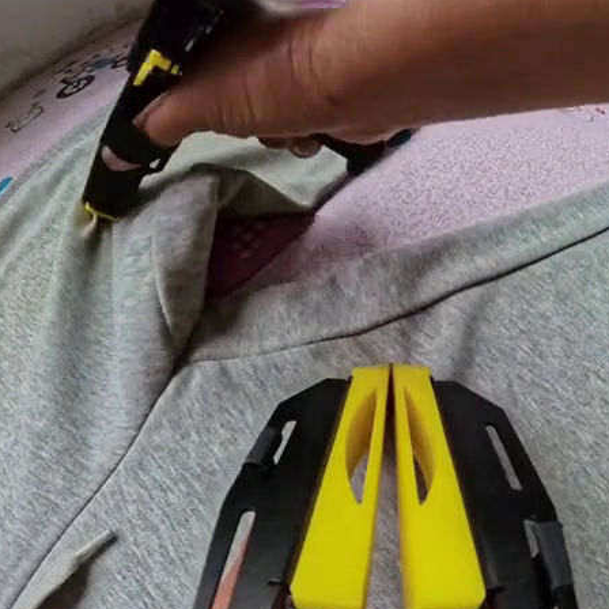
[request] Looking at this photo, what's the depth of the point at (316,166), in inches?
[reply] 11 in
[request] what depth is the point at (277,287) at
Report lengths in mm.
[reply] 213 mm
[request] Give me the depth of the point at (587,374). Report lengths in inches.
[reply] 7 in
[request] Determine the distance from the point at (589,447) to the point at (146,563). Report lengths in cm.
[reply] 23 cm
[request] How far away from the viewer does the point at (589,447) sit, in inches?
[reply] 6 in
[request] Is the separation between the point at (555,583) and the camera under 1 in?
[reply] no
